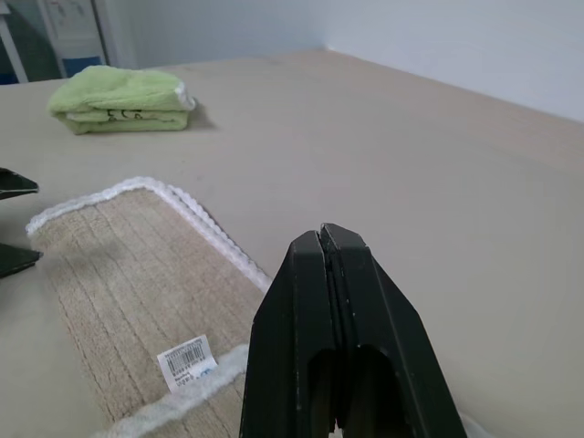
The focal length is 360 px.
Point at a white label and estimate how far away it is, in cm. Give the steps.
Position in the image: (187, 359)
Edge pixels: (162, 375), (211, 352)
Size in pixels = √((211 - 162)² + (375 - 352)²) = 54 px
Real size ≈ 2.6 cm
Distance from the camera = focal length × real size / size in pixels = 360 × 2.6 / 54 = 17.3 cm
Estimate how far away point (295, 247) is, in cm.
7.9
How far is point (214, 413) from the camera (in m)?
0.163
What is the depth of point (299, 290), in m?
0.066
